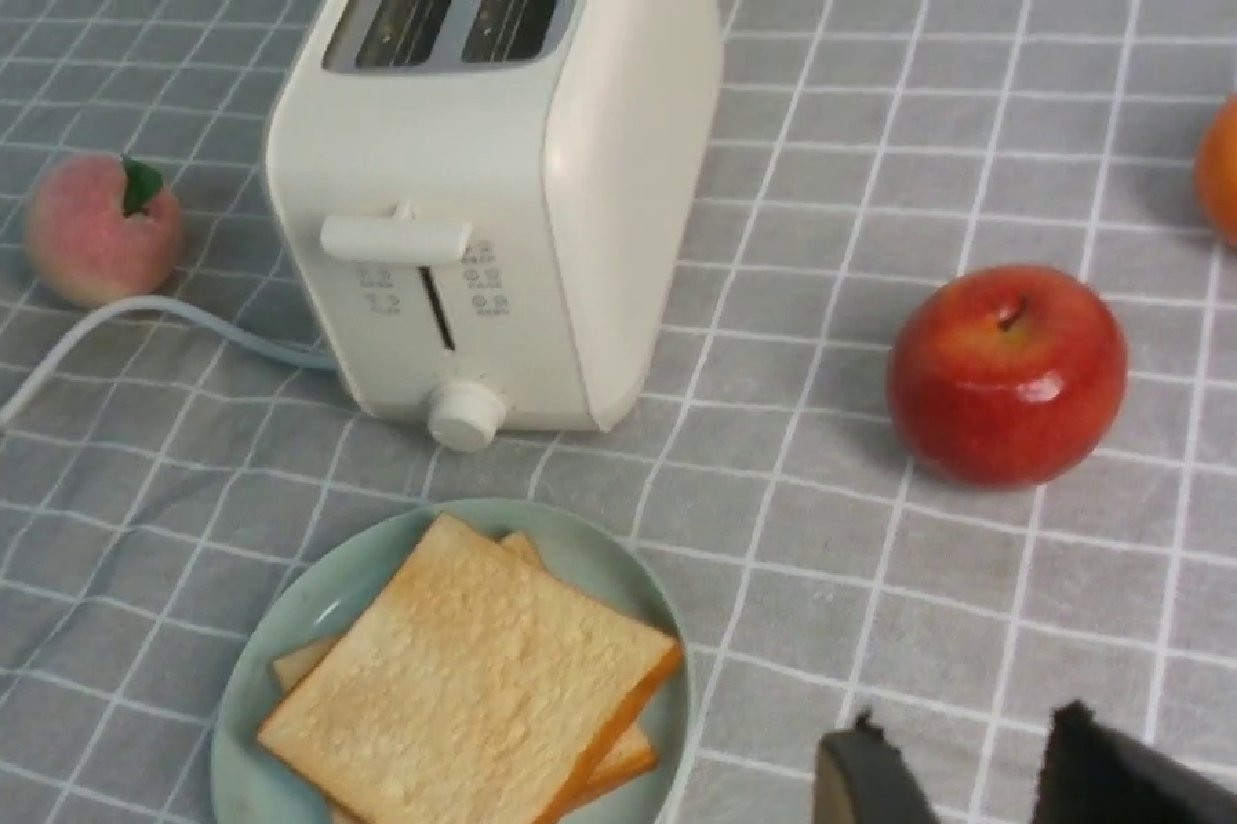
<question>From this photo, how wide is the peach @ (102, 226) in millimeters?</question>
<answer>79 mm.</answer>
